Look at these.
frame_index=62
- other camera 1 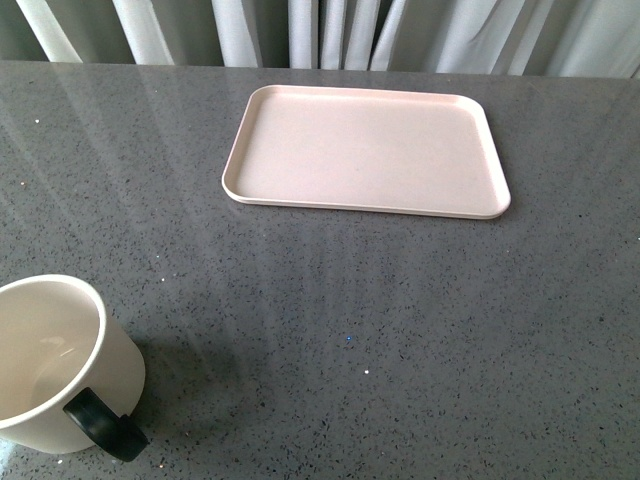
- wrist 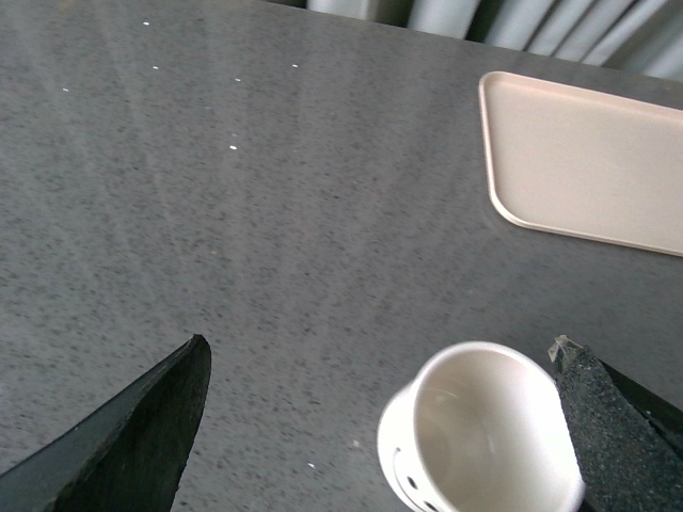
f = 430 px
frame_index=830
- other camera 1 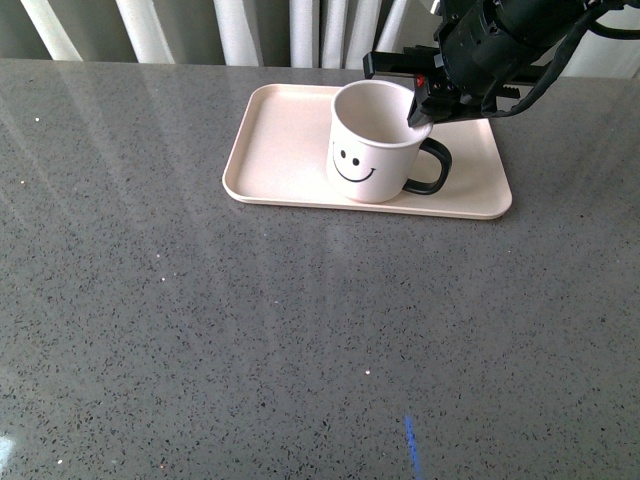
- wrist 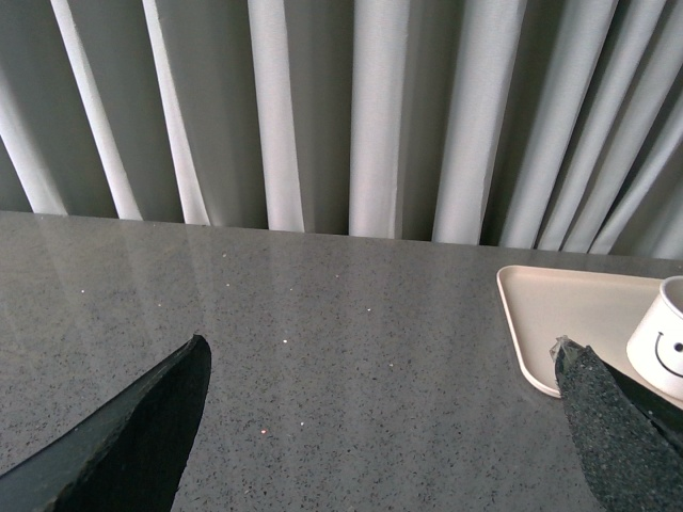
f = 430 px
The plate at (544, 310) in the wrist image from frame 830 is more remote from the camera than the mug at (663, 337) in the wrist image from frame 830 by 0.12 meters.
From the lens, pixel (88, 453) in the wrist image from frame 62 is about 0.06 meters away.
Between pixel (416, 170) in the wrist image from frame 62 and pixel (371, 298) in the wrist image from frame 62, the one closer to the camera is pixel (371, 298) in the wrist image from frame 62.
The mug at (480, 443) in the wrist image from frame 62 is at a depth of 0.29 meters.
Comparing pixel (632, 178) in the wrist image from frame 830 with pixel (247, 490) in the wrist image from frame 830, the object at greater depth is pixel (632, 178) in the wrist image from frame 830.
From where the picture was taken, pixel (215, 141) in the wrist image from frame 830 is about 0.61 meters away.
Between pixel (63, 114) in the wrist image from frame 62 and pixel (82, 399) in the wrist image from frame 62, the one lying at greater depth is pixel (63, 114) in the wrist image from frame 62.
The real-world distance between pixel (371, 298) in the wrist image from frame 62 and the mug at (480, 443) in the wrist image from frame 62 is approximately 0.12 meters.
